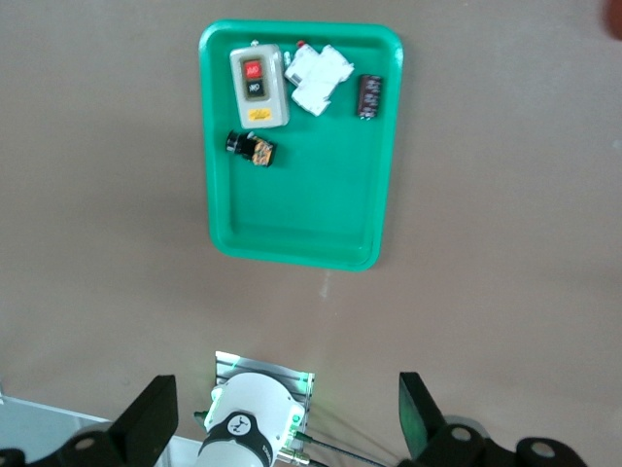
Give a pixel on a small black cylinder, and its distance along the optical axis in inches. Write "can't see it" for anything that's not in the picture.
column 369, row 95, 19 inches

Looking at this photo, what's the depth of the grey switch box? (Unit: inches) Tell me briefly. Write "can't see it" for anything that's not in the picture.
Its depth is about 19 inches.

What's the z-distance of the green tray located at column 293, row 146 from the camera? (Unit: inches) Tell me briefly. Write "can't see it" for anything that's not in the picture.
The depth is 22 inches.

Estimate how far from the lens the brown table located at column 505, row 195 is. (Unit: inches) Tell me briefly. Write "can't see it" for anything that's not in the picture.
Around 21 inches.

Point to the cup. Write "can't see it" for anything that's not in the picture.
can't see it

